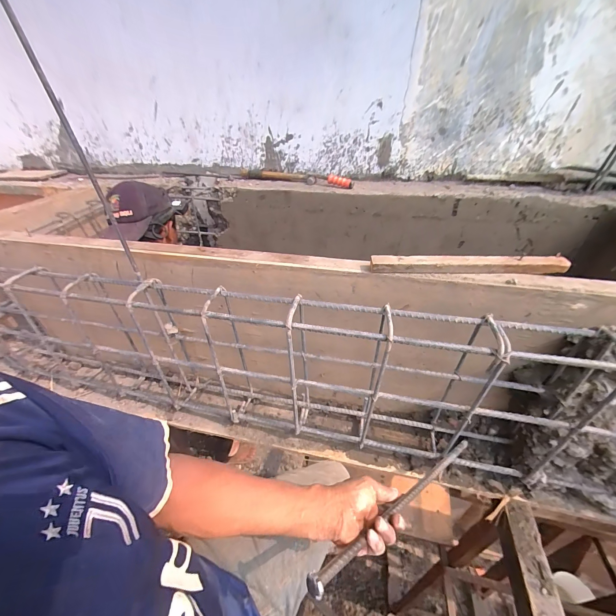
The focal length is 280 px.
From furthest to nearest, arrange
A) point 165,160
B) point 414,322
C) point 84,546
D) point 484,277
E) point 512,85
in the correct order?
point 165,160
point 512,85
point 414,322
point 484,277
point 84,546

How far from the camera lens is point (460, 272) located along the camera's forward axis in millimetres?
516

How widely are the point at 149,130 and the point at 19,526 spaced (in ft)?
4.87

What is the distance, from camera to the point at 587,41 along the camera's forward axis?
0.76m

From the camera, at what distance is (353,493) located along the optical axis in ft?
1.26

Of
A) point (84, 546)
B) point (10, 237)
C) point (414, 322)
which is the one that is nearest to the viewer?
point (84, 546)

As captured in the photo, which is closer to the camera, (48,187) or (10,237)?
(10,237)

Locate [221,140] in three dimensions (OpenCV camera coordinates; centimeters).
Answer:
(-36.1, -69.8, 116.8)

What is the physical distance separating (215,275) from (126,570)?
1.632 feet

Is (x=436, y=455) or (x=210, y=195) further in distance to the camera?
(x=210, y=195)

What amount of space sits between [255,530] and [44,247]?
2.649 feet

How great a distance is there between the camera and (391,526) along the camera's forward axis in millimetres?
385

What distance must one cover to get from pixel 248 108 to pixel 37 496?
125.3cm

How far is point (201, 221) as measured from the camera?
1.42 metres

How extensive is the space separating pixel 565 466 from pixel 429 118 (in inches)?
40.42

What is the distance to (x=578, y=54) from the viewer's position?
77.6 cm

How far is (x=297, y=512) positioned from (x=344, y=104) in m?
1.21

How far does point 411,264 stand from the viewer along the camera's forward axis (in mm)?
513

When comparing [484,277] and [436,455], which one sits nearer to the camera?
[484,277]

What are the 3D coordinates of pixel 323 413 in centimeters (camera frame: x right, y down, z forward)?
(4.0, 27.8, 73.8)

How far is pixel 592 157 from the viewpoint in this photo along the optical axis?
89.4 centimetres

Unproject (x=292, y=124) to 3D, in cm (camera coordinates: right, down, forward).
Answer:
(-6.3, -72.1, 110.3)

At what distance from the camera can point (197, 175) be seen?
129.5 centimetres
